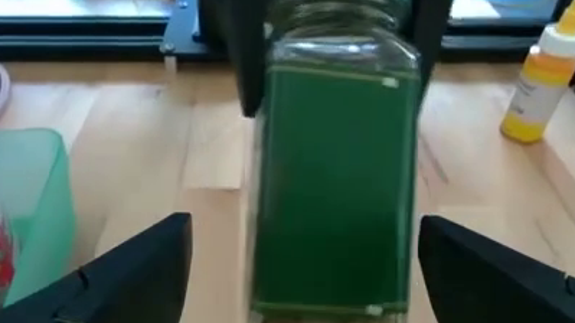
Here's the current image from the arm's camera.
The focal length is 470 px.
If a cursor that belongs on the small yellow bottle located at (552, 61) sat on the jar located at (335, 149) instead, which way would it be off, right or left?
left
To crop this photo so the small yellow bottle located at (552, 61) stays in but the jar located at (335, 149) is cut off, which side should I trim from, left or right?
left
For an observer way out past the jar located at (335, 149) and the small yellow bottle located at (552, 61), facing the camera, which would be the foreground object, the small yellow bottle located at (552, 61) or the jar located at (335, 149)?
the small yellow bottle
